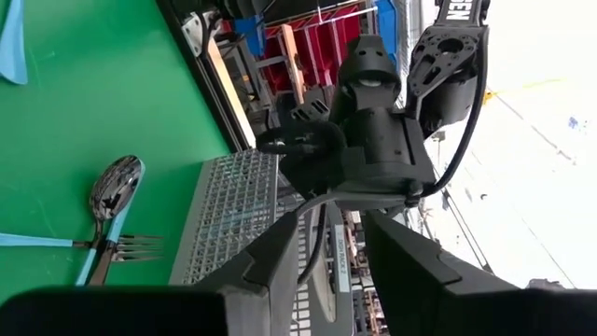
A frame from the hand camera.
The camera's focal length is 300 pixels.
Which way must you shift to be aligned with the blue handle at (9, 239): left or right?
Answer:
left
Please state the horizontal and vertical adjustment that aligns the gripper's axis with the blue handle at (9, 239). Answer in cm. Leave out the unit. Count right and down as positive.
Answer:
[-20.5, 5.9]
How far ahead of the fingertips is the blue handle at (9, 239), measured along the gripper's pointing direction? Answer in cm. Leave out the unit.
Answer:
7.4
